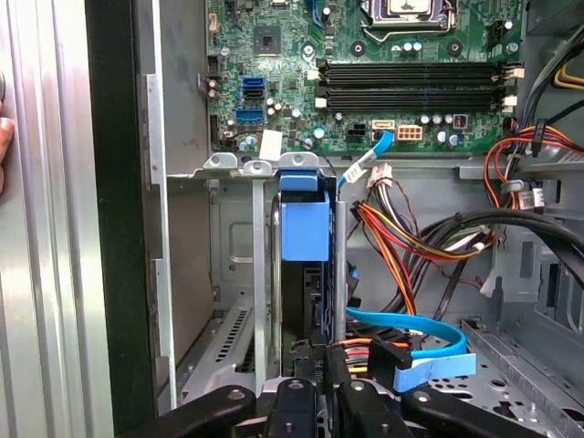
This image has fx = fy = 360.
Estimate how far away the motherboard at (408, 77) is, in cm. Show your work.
Real size ≈ 23.8 cm
Edge pixels: (206, 77), (522, 77)
Apparent size = 522 - 206 = 316 px
Depth = focal length × real size / apparent size = 360 × 23.8 / 316 = 27.1 cm
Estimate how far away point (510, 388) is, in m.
0.221
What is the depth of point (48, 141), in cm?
32.4
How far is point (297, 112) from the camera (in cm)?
28.5
